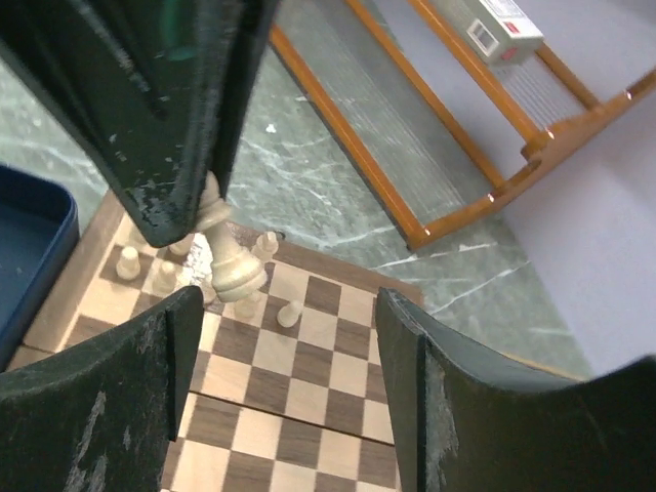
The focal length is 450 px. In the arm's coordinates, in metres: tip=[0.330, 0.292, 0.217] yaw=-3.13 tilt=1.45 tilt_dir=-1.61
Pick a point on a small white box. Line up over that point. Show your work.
Small white box: at (491, 23)
Spot straight below the gripper: (184, 417)
Error right in the picture ≈ 0.188 m
Error up in the picture ≈ 0.309 m
Picture right, in the arm's axes = (cos(yaw), sin(yaw)) = (cos(-3.13), sin(-3.13)) = (-1.000, -0.012)
Picture up, in the arm's axes = (-sin(yaw), cos(yaw)) = (0.012, -1.000)
Move = error right × picture right + error up × picture up = 0.188 × (-1.000, -0.012) + 0.309 × (0.012, -1.000) = (-0.184, -0.311) m
Goal = tip + move = (0.330, 0.292) + (-0.184, -0.311) = (0.146, -0.019) m
Distance to move = √((-0.184)² + (-0.311)²) = 0.361 m
Lined up before moving (within 0.02 m)? 0.361 ≥ 0.02, so no
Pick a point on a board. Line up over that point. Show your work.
Board: at (286, 424)
Spot straight below the gripper: (184, 417)
Error right in the picture ≈ 0.068 m
Error up in the picture ≈ -0.005 m
Picture right, in the arm's axes = (cos(yaw), sin(yaw)) = (cos(-3.13), sin(-3.13)) = (-1.000, -0.012)
Picture up, in the arm's axes = (-sin(yaw), cos(yaw)) = (0.012, -1.000)
Move = error right × picture right + error up × picture up = 0.068 × (-1.000, -0.012) + (-0.005) × (0.012, -1.000) = (-0.068, 0.004) m
Goal = tip + move = (0.330, 0.292) + (-0.068, 0.004) = (0.262, 0.296) m
Distance to move = √((-0.068)² + 0.004²) = 0.068 m
Lined up before moving (within 0.02 m)? 0.068 ≥ 0.02, so no
